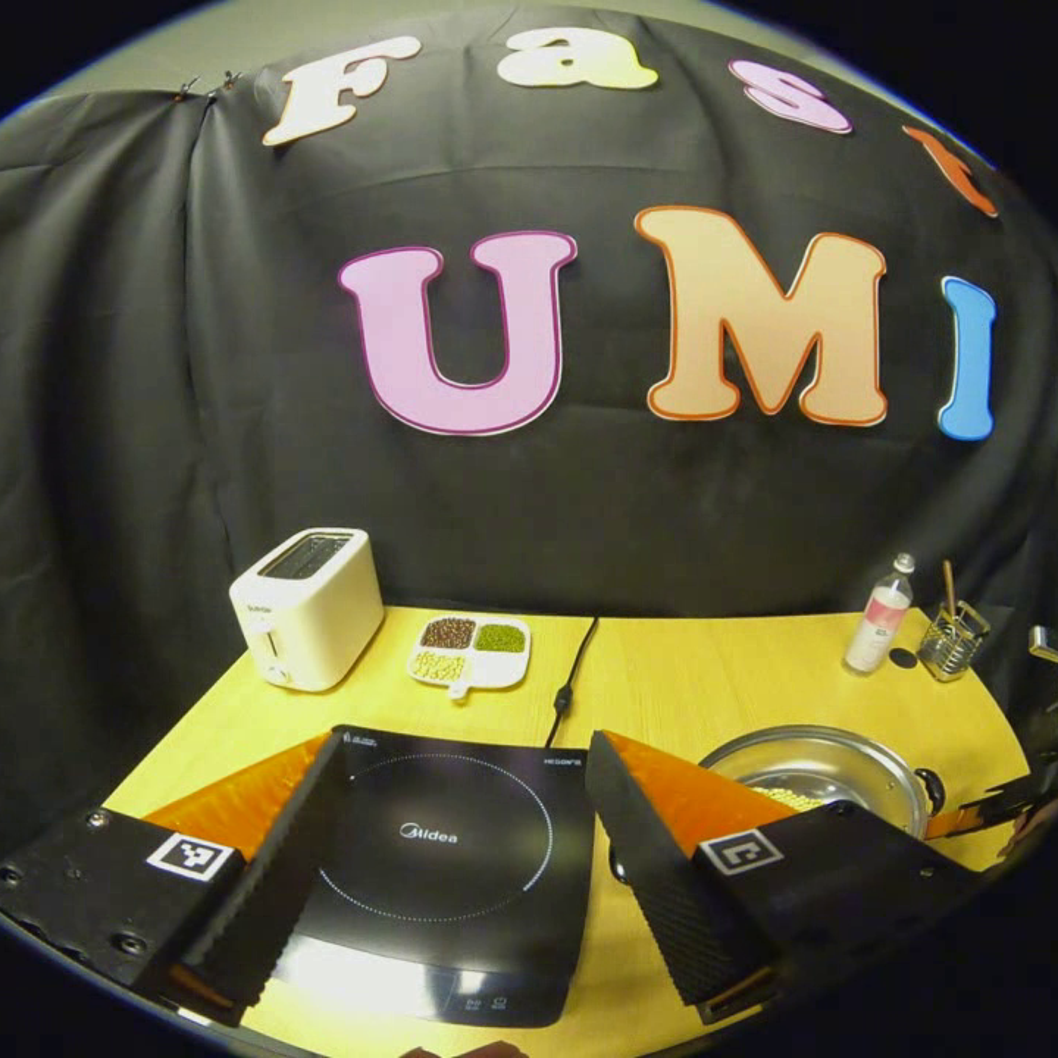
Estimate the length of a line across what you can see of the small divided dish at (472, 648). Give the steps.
Actual size ≈ 15.7 cm
Opposite edges: (409, 657), (528, 657)
Size in pixels = 528 − 409 = 119 px
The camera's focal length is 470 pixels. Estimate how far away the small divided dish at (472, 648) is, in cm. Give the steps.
Distance from the camera = focal length × actual size / size in pixels = 470 × 15.7 / 119 = 62.0 cm
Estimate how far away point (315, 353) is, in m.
0.587
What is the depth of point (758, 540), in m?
0.551
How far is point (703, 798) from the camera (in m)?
0.089
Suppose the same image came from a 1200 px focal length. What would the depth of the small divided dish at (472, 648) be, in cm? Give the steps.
Distance from the camera = focal length × actual size / size in pixels = 1200 × 15.7 / 119 = 158.3 cm
